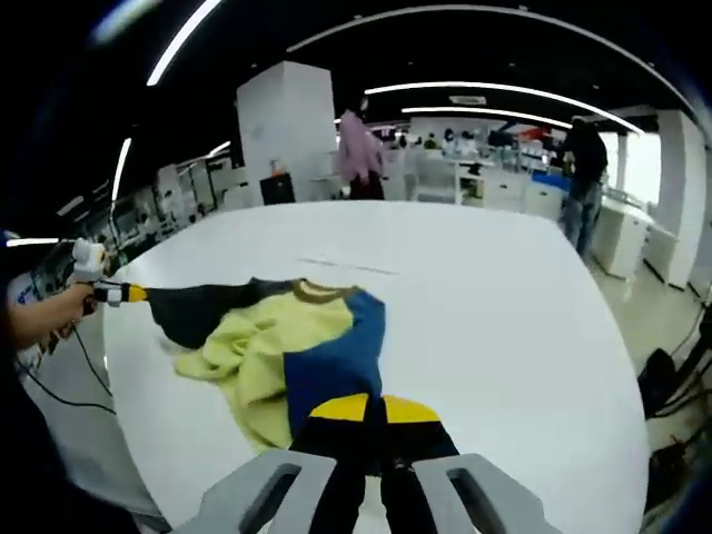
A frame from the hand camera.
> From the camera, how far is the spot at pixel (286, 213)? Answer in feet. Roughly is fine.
4
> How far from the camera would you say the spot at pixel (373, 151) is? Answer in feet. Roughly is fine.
6
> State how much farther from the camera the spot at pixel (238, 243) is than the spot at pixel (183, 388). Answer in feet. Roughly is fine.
2
